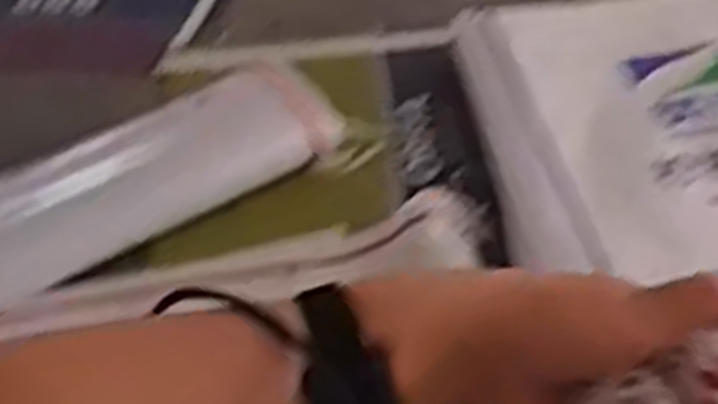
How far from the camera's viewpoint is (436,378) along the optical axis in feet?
1.71

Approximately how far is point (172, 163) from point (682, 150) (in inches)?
24.41

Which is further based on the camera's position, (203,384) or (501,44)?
(501,44)

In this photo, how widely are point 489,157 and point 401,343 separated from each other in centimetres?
103.5

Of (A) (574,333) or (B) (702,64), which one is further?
(B) (702,64)

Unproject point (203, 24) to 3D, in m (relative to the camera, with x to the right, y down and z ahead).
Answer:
(-0.221, -0.254, 1.861)

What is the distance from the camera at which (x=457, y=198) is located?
4.958ft

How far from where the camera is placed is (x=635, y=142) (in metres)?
1.48

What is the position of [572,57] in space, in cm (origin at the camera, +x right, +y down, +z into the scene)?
(27.4, -18.5, 161.7)

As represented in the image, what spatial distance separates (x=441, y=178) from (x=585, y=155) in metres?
0.19

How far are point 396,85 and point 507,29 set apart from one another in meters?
0.17

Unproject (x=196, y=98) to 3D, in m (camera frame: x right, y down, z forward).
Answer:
(-0.209, -0.133, 1.682)

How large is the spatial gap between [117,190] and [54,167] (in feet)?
0.27

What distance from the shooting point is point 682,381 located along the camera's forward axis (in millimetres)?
534

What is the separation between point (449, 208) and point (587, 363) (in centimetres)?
96.0

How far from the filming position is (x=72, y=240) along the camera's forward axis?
1550mm

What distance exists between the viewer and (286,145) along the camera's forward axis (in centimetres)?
161.3

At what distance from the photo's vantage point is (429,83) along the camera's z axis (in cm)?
168.8

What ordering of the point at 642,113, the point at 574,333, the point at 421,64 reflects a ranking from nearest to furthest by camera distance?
the point at 574,333 < the point at 642,113 < the point at 421,64

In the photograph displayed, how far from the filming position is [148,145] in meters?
1.59

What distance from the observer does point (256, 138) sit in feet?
5.31

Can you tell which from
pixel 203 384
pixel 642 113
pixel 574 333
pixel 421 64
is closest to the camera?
pixel 203 384

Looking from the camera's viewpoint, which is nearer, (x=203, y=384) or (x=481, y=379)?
(x=203, y=384)
